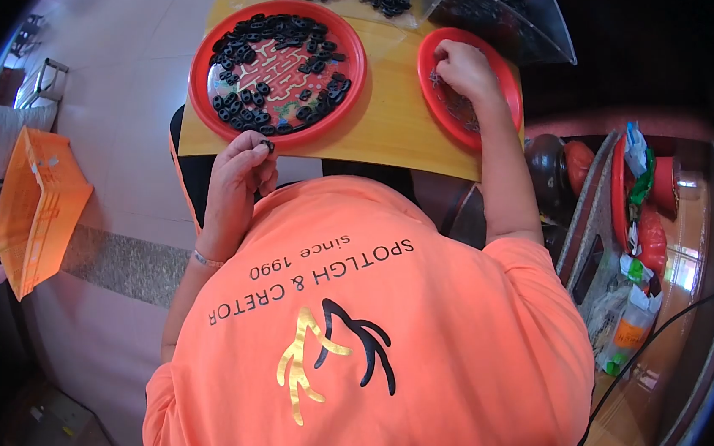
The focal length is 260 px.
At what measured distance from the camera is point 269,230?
0.809 feet

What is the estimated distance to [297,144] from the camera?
0.339 m

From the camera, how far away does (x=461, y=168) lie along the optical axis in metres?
0.400

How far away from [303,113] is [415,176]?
2.196 feet

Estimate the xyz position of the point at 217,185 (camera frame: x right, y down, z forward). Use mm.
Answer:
(-139, -41, 231)

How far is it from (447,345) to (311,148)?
299 millimetres

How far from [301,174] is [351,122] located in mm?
358

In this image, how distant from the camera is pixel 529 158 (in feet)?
2.537

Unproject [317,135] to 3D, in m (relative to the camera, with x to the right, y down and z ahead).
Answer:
(-0.054, -0.121, 0.341)

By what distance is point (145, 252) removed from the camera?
2.486ft

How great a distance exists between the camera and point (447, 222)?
1012 mm

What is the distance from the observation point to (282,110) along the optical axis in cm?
32.4

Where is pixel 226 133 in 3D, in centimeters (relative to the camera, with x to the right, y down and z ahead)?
(-16.7, -12.0, 29.3)

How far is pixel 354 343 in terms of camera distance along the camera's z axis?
0.151 metres

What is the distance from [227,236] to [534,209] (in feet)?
1.269

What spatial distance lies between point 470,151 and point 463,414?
0.384 m

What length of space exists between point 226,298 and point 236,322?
0.89 inches

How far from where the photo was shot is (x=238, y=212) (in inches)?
9.98
